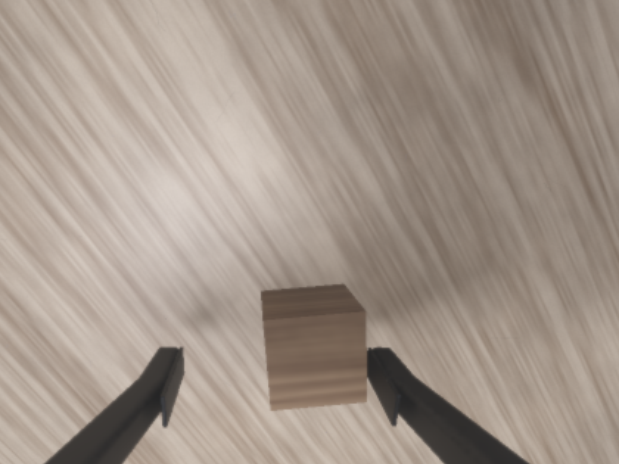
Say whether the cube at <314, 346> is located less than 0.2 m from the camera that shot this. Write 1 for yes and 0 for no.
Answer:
1
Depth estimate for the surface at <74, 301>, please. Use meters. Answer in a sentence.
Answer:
It's about 0.190 m away.
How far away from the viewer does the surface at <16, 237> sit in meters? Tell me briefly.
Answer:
Somewhere near 0.183 m.
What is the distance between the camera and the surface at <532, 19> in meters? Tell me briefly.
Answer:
Around 0.203 m.
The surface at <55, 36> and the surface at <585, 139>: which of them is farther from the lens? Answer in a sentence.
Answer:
I'd go with the surface at <585, 139>.
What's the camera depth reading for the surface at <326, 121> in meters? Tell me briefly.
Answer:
Estimated at 0.196 m.
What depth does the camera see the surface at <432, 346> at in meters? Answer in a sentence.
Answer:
The depth is 0.220 m.
